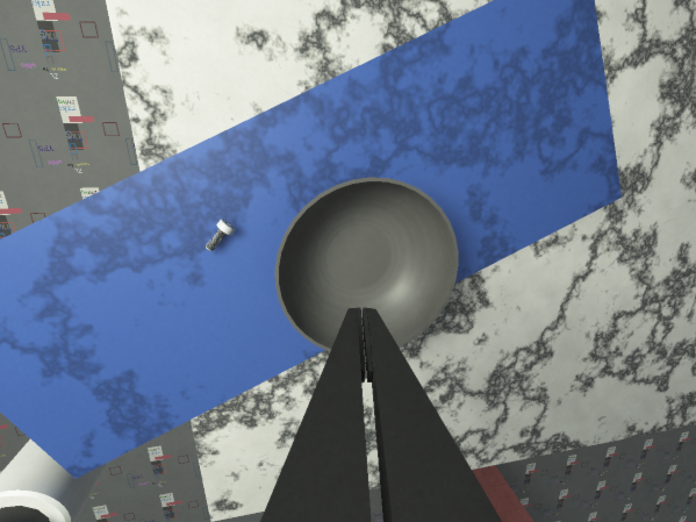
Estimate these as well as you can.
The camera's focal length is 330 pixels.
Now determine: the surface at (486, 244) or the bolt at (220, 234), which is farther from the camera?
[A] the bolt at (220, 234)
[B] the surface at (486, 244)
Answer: B
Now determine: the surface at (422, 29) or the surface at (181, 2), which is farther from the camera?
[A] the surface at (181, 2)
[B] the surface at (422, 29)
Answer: B
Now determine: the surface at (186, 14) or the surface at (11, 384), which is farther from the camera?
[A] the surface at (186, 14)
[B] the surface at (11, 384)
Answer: B
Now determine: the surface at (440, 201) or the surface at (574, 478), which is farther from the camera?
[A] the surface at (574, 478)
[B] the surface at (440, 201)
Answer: A
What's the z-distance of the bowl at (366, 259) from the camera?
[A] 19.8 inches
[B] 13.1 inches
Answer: B
